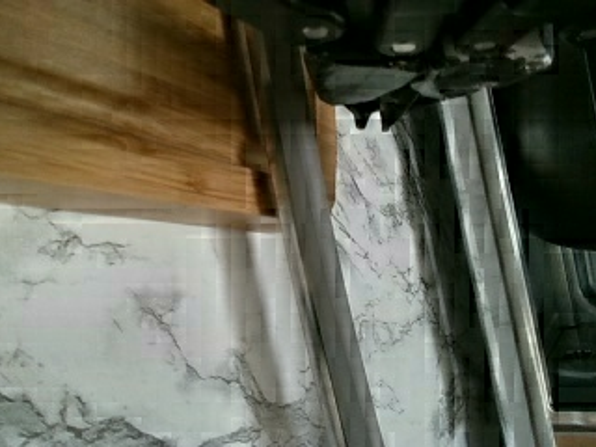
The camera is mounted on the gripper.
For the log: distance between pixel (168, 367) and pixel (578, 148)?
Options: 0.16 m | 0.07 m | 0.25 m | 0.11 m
0.25 m

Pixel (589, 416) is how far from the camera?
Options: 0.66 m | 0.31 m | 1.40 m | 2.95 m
0.31 m

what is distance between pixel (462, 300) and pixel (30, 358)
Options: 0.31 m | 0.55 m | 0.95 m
0.31 m

